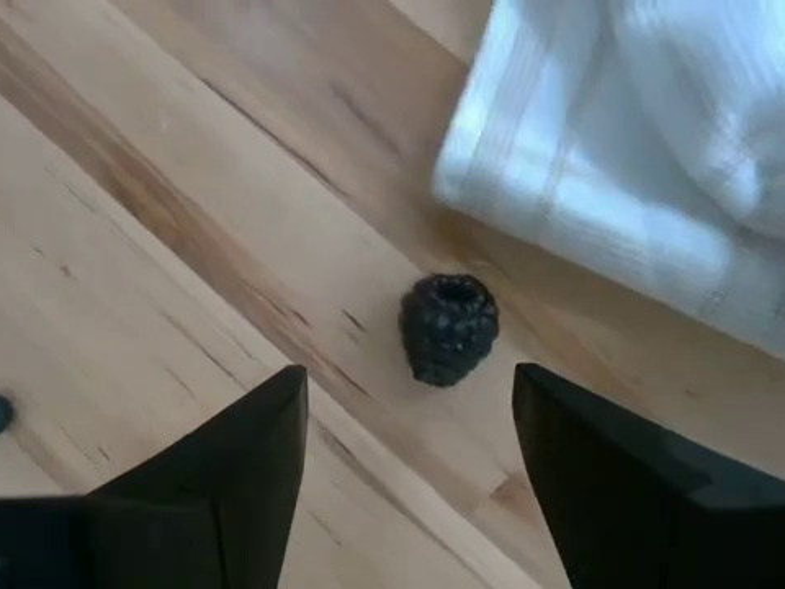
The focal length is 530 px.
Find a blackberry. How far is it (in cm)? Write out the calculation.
Pixel: (450, 328)
Endpoints: (448, 275), (448, 386)
Span in the image = 386 - 275 = 111 px
Actual span ≈ 2.6 cm
Depth = focal length · actual span / span in the image = 530 · 2.6 / 111 = 12.4 cm
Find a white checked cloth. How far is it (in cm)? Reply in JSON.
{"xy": [684, 148], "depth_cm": 10.1}
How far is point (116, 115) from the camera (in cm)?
14.9
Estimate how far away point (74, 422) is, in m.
0.17
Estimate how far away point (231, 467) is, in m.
0.06
